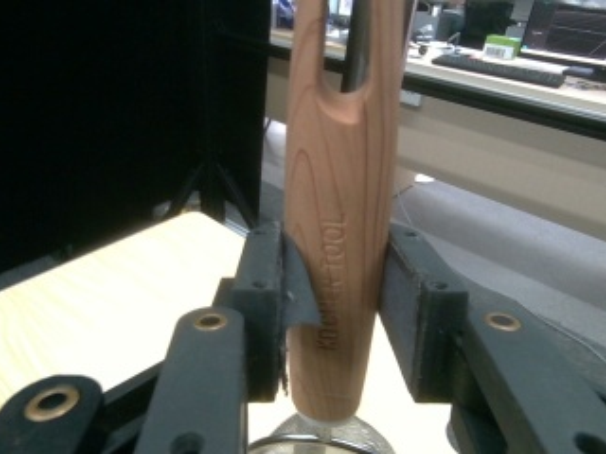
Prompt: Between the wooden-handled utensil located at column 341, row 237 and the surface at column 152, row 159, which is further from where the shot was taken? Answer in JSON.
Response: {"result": "surface at column 152, row 159"}

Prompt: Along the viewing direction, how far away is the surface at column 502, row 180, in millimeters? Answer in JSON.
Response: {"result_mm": 1533}

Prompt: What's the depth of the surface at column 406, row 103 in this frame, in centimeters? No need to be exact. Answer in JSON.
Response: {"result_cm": 161}

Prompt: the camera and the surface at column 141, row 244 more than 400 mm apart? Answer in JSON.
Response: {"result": true}

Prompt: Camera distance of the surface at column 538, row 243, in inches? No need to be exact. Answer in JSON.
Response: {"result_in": 78}

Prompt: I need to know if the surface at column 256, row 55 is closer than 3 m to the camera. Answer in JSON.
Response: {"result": true}

